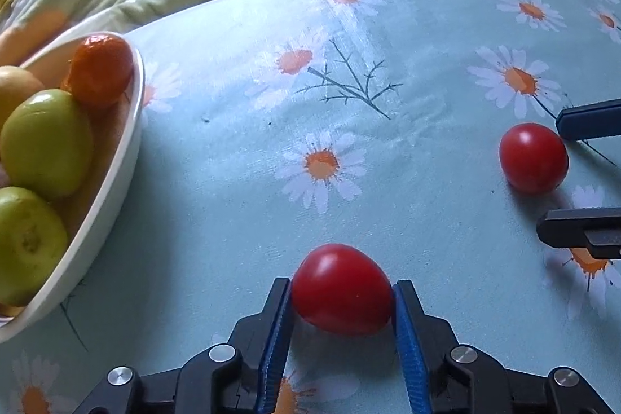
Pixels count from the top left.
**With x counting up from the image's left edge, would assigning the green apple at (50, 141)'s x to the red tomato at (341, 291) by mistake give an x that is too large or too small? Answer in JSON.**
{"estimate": "too small"}

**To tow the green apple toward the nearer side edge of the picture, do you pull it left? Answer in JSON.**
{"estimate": "yes"}

